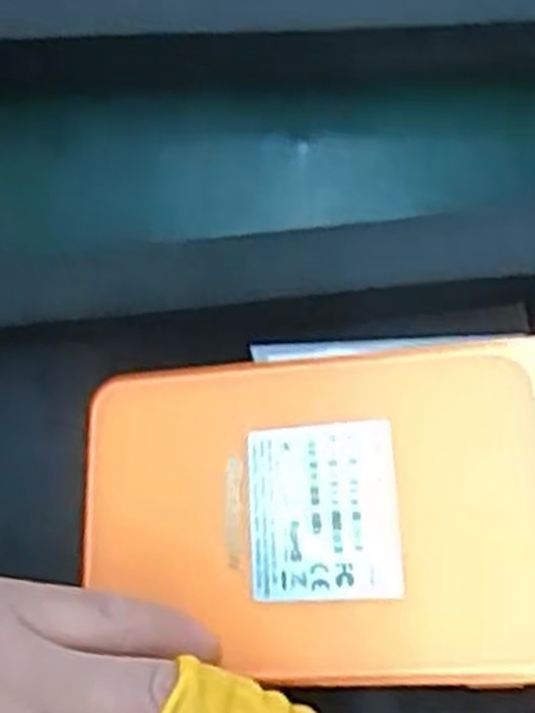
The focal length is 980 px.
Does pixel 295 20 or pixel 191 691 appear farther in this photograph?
pixel 295 20

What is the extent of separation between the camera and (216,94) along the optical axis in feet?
0.994

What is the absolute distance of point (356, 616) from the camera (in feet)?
0.758

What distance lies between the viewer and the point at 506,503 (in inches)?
9.08

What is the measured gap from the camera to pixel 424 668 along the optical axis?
0.225 meters

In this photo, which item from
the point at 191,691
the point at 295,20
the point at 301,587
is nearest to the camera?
the point at 191,691

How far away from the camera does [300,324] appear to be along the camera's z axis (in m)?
0.264

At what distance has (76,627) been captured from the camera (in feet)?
0.711

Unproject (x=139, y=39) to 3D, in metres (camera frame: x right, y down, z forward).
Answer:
(-0.039, -0.096, 0.285)

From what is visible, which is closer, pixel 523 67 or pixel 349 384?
pixel 349 384

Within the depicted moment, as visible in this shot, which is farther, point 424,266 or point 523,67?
point 523,67

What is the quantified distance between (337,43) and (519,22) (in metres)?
0.052

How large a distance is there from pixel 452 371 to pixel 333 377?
0.029 metres

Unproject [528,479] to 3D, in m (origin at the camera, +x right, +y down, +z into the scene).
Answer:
(0.060, 0.028, 0.231)

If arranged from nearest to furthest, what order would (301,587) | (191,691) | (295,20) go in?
1. (191,691)
2. (301,587)
3. (295,20)

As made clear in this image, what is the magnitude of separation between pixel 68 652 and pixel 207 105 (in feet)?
0.564

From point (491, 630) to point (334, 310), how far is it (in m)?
0.086

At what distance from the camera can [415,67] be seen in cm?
29.2

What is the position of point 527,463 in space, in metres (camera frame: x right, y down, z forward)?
(0.060, 0.024, 0.231)

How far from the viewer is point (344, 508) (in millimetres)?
238

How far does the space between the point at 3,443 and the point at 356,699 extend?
0.118 metres

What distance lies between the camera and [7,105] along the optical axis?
11.97 inches
